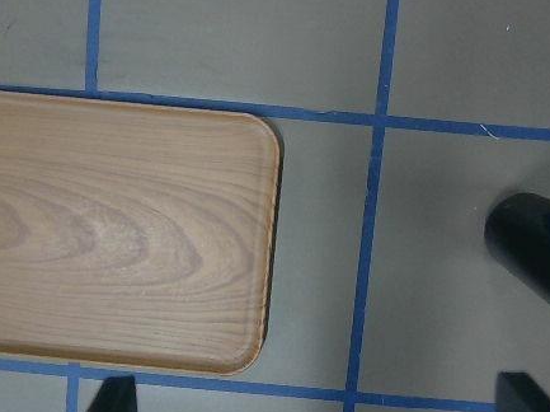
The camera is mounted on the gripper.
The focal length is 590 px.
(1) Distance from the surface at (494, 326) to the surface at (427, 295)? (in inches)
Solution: 2.5 inches
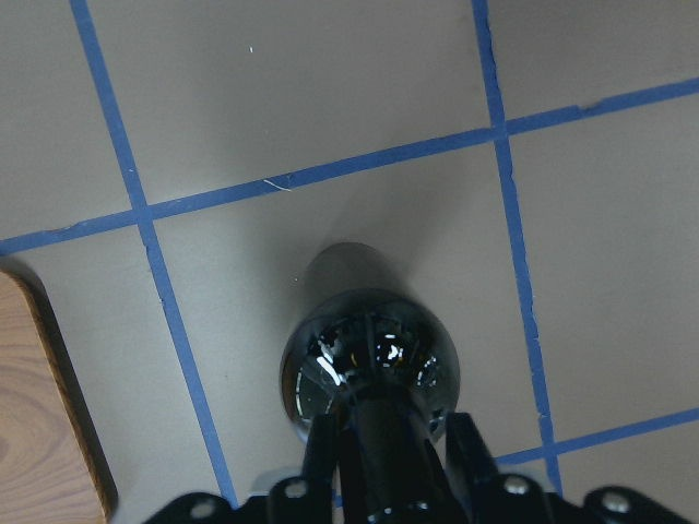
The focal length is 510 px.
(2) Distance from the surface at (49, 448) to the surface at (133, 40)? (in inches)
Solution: 11.2 inches
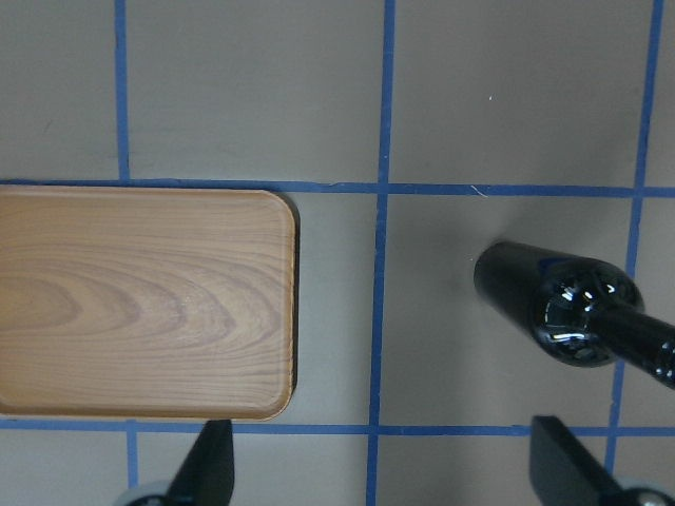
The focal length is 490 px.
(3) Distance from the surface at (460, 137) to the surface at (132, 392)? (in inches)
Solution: 15.9 inches
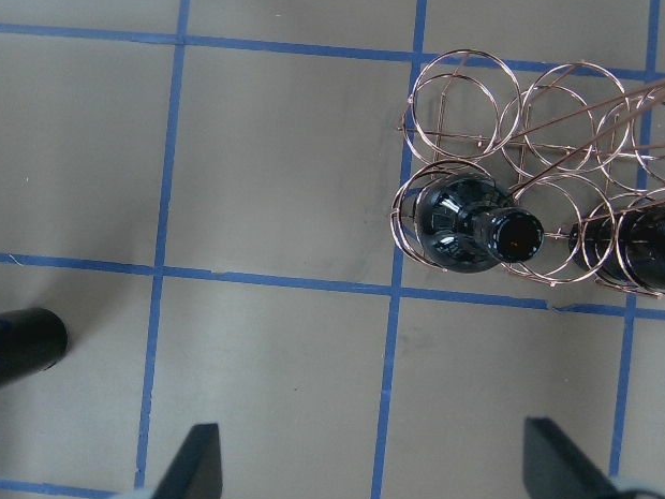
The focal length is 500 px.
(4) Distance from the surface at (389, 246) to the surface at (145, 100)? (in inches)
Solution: 11.5 inches
